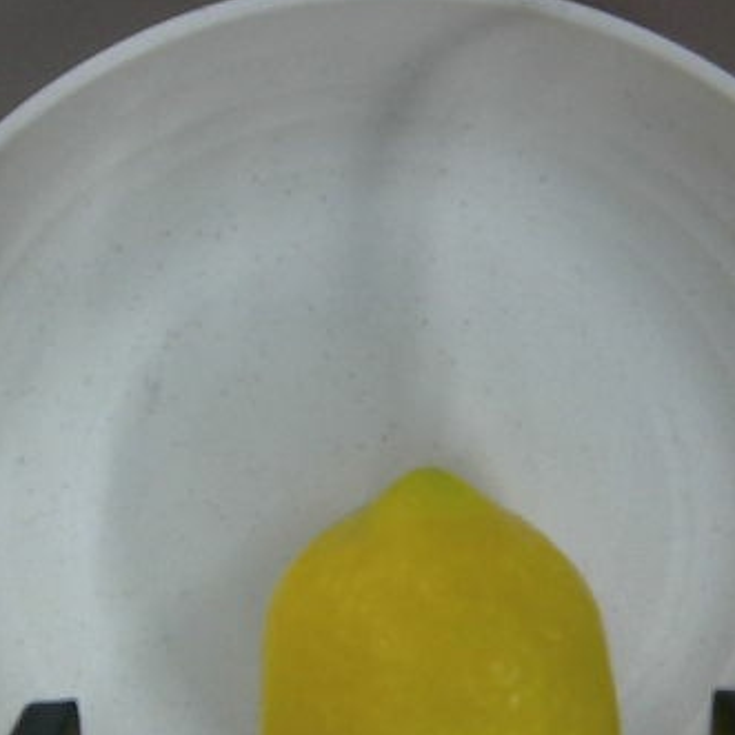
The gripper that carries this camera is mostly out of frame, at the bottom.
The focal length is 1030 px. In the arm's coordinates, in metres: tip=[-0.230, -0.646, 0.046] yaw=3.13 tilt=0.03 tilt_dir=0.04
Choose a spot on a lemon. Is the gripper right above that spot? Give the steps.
Lemon: pixel (442, 705)
Going straight down, the gripper lands at: (389, 718)
Offset right in the image ≈ 0.007 m
Offset up in the image ≈ 0.010 m
Image right, in the arm's axes = (cos(yaw), sin(yaw)) = (cos(3.13), sin(3.13)) = (-1.000, 0.012)
Image up, in the arm's axes = (-sin(yaw), cos(yaw)) = (-0.012, -1.000)
Move = offset right × image right + offset up × image up = 0.007 × (-1.000, 0.012) + 0.010 × (-0.012, -1.000) = (-0.007, -0.010) m
Goal = tip + move = (-0.230, -0.646) + (-0.007, -0.010) = (-0.237, -0.656) m
Length of the move = √((-0.007)² + (-0.010)²) = 0.012 m
Lined up (within 0.02 m)? 0.012 < 0.02, so yes
